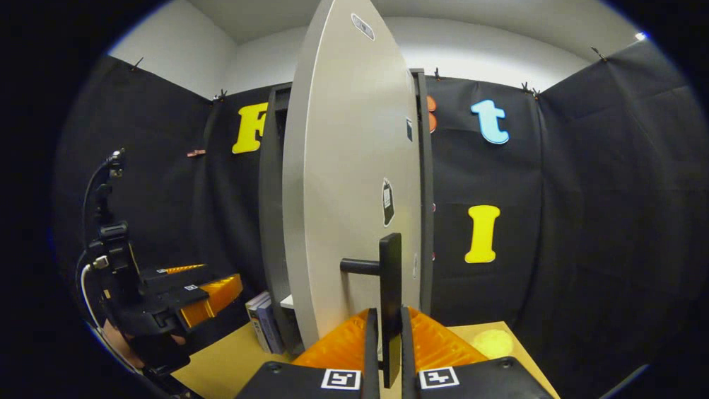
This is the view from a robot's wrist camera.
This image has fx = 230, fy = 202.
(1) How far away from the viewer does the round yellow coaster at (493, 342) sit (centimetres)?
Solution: 45 cm
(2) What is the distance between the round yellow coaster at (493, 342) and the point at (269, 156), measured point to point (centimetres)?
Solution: 82 cm
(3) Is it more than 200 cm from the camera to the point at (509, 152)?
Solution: nope
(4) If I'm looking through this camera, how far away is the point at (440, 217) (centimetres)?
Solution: 92 cm
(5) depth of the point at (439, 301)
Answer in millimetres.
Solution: 920 mm
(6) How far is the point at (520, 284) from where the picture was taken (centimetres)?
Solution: 82 cm
